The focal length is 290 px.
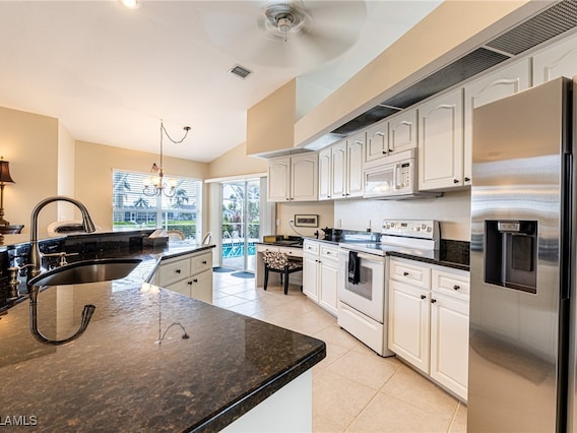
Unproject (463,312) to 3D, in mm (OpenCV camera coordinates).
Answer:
(1109, 607, 1786)

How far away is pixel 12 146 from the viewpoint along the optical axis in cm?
389

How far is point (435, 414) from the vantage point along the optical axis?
1789 mm

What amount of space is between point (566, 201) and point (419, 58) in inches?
50.6

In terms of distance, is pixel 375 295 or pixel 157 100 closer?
pixel 375 295

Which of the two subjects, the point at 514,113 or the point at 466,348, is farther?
the point at 466,348

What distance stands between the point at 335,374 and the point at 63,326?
1998mm

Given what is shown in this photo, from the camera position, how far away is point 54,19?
8.71ft

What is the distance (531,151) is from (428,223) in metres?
1.56

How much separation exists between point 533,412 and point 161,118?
522 cm

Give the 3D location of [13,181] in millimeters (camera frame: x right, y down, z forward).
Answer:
(-3622, -462, 3822)

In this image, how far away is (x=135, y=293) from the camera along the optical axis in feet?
3.58

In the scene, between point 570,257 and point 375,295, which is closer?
point 570,257

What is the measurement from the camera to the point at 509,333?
128cm

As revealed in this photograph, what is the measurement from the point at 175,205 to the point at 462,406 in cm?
616

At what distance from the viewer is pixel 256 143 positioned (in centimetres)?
461

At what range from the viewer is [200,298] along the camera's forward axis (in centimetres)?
283

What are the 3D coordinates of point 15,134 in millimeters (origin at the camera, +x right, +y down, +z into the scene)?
(-3662, -1099, 3893)

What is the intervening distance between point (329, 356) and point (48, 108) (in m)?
4.75

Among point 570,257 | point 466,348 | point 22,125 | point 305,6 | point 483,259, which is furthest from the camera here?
point 22,125

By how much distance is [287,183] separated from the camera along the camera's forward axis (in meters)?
4.69

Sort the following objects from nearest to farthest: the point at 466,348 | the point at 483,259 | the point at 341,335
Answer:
the point at 483,259, the point at 466,348, the point at 341,335

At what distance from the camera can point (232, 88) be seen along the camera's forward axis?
4052 millimetres
